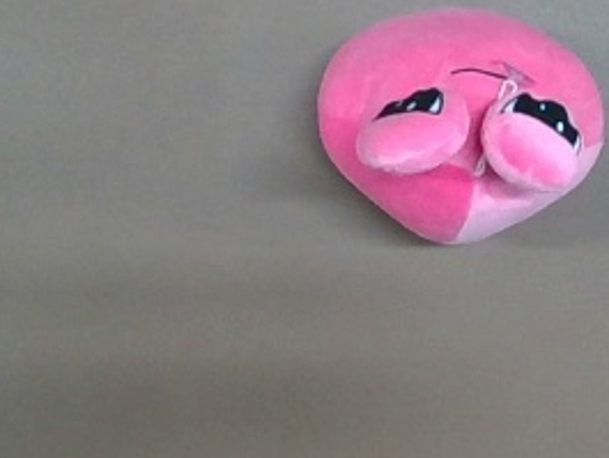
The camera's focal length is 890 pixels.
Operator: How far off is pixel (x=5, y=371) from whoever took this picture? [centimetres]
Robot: approx. 69.9 centimetres
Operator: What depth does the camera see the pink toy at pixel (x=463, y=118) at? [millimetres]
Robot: approx. 457 millimetres
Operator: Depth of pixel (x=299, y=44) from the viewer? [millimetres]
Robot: approx. 650 millimetres
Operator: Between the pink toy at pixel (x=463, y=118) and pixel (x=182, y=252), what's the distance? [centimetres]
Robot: approx. 28.7 centimetres
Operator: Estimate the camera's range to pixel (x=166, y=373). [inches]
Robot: approx. 27.0 inches
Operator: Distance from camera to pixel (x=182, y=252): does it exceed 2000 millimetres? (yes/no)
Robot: no
